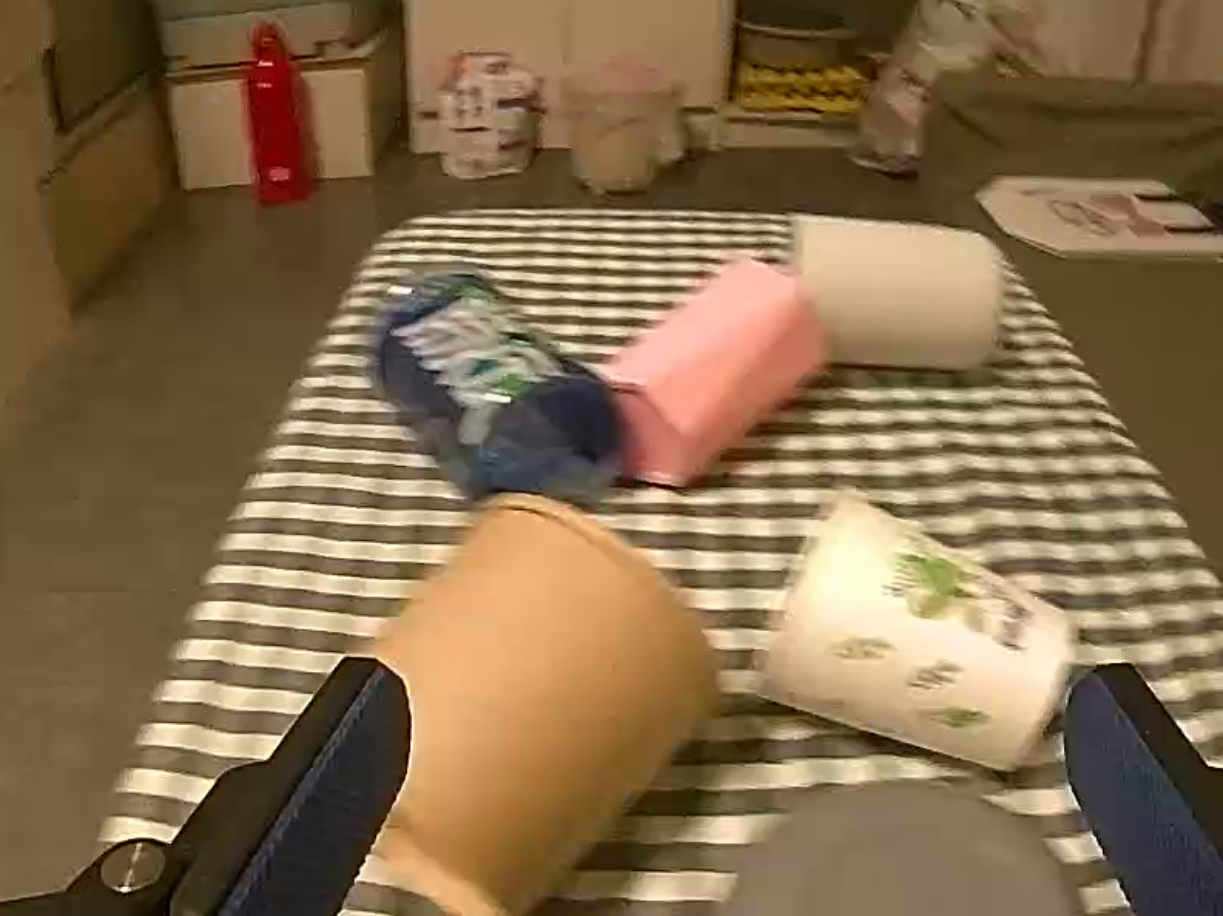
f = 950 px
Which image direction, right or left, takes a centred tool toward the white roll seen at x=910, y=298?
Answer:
right
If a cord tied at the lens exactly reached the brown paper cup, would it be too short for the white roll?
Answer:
yes
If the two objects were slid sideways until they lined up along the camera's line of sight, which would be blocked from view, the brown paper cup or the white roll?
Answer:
the white roll
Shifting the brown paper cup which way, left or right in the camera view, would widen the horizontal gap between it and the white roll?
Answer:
left
